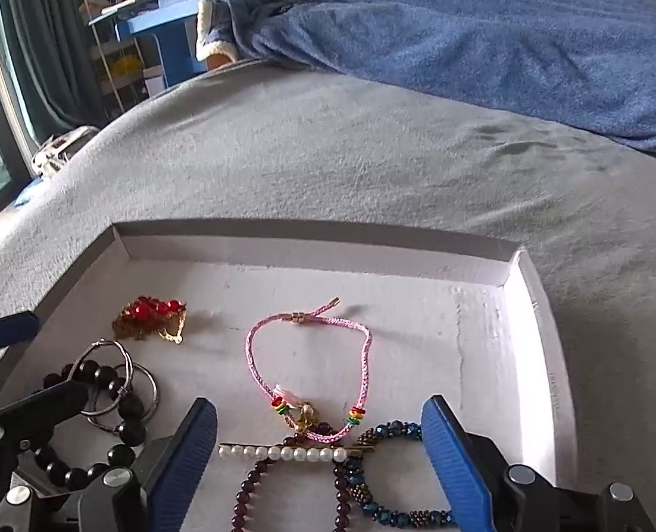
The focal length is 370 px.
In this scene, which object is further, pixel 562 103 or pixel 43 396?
pixel 562 103

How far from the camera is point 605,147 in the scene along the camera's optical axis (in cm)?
47.1

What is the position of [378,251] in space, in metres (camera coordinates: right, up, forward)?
(0.031, 0.009, 0.222)

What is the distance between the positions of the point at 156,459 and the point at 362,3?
38.26 inches

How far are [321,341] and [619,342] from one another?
7.82 inches

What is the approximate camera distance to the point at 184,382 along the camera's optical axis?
0.180m

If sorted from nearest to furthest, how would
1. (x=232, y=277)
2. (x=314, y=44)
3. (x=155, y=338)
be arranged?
(x=155, y=338) → (x=232, y=277) → (x=314, y=44)

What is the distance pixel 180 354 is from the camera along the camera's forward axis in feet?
0.639

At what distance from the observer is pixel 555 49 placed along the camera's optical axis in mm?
557

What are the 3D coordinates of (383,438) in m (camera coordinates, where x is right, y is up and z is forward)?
(0.025, -0.076, 0.149)

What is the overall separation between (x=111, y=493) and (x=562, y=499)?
9.8 cm

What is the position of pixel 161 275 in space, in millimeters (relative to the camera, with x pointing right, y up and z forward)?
(-122, -4, 250)

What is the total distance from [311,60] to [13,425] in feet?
2.823

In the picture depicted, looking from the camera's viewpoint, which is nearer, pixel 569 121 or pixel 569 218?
pixel 569 218

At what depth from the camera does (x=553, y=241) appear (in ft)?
0.867

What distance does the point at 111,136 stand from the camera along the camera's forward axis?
49.3 centimetres

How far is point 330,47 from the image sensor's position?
2.398ft

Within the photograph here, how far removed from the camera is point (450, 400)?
162mm

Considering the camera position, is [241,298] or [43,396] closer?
[43,396]

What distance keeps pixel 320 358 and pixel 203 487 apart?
89 millimetres

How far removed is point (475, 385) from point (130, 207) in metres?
0.354

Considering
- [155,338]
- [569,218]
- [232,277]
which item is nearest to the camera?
[155,338]

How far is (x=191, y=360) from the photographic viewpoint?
191 mm
